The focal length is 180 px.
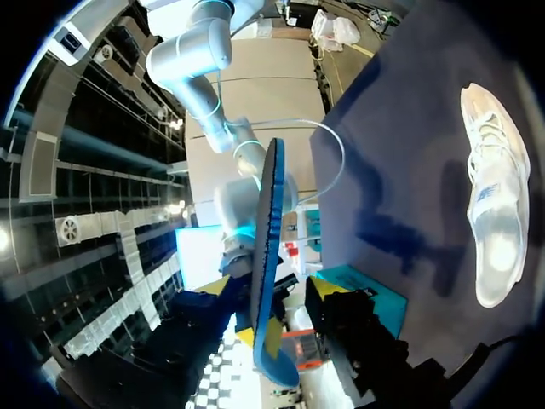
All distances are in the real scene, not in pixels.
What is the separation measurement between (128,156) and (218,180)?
10.814ft

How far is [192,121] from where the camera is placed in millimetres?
1930

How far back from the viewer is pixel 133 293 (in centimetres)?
311.5

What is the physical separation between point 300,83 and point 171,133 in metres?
5.306

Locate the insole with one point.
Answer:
[271, 221]

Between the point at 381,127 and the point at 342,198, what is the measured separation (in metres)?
0.347

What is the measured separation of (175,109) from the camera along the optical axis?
5.081m

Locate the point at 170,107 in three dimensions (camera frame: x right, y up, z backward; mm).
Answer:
(-3528, 3562, -4914)

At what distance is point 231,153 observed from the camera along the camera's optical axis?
2.068m

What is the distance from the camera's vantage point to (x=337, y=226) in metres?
0.749

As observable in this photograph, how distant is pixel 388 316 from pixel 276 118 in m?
2.231

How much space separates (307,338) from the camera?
254.0 centimetres

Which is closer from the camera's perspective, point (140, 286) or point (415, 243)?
point (415, 243)

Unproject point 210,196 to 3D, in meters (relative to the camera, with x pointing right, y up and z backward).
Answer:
(-0.746, 0.154, -2.157)

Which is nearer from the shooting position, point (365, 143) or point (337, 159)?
point (365, 143)

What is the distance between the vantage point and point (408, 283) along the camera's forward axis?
31.7 centimetres

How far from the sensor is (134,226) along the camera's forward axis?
12.273 feet

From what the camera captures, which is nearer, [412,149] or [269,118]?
[412,149]
